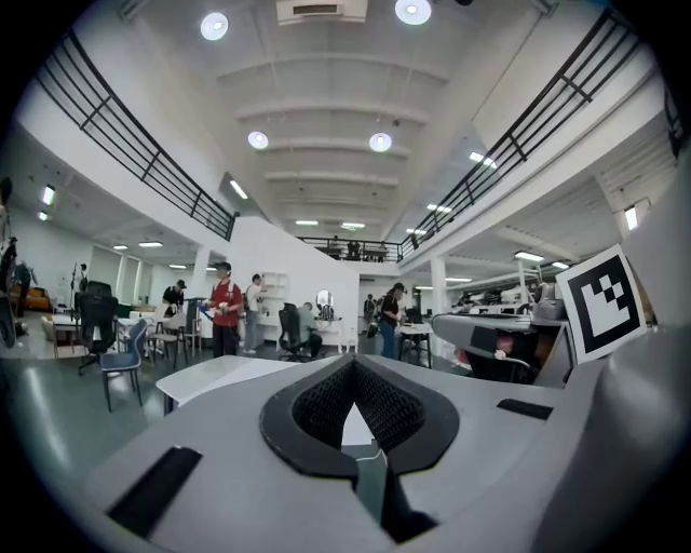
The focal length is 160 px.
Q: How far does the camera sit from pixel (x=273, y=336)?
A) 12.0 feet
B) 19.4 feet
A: A
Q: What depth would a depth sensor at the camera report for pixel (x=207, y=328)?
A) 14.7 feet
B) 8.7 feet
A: B
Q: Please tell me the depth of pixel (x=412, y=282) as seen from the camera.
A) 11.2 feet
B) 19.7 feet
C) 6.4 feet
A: B
